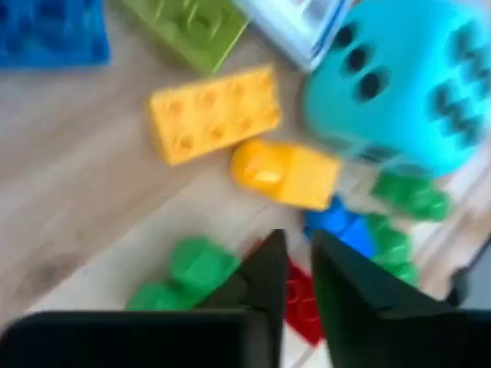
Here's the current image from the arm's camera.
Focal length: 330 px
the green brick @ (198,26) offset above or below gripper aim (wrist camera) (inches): up by 2.8
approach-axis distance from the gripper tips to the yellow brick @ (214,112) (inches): 2.4
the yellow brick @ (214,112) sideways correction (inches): left by 1.5
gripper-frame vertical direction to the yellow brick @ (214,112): up
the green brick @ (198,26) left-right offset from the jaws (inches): left by 1.7
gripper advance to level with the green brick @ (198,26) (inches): 2.5
